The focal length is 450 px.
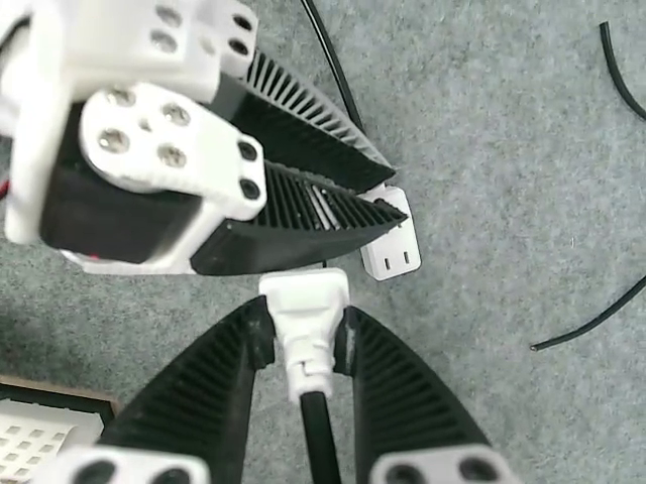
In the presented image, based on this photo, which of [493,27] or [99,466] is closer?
[99,466]

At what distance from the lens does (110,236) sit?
93mm

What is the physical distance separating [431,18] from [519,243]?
15.1 centimetres

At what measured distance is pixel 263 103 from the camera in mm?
135

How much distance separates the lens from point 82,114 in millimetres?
81

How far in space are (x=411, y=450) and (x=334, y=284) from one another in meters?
0.053

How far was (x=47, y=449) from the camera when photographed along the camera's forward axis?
23.4 cm

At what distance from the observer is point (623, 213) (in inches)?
12.51

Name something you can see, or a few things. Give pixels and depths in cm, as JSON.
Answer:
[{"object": "white two-prong plug", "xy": [303, 297], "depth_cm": 12.3}, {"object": "white outlet socket", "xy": [391, 249], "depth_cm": 26.2}]

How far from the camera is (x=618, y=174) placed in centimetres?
31.2

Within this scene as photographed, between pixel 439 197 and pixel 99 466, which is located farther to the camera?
pixel 439 197

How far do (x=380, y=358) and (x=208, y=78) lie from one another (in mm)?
73

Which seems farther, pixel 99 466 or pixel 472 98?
pixel 472 98

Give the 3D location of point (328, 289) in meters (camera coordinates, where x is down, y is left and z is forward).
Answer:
(0.013, 0.001, 0.124)

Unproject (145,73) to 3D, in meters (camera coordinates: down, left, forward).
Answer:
(-0.032, 0.035, 0.086)

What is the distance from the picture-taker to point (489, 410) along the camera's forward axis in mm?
317

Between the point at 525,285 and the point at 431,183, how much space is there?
9.9cm

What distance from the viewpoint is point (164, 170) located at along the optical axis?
83 millimetres
